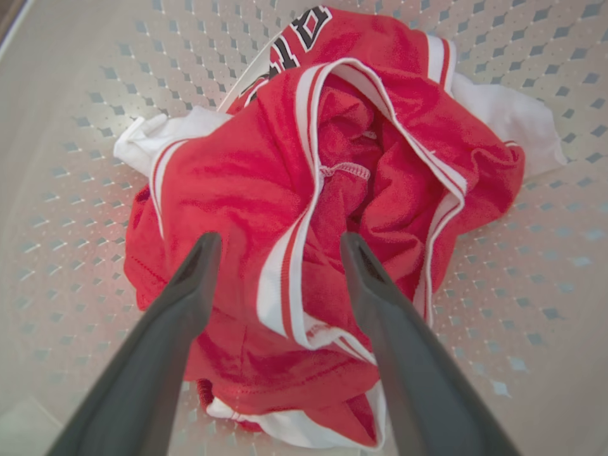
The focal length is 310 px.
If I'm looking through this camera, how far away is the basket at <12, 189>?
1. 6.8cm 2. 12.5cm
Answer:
2. 12.5cm
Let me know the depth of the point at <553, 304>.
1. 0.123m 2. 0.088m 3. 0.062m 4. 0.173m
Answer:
1. 0.123m
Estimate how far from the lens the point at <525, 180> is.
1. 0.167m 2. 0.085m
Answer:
1. 0.167m
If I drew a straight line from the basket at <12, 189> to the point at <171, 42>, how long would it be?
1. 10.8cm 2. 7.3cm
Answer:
1. 10.8cm
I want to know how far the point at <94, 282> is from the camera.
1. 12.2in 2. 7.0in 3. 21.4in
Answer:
2. 7.0in
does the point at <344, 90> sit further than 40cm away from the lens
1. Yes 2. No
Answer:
2. No
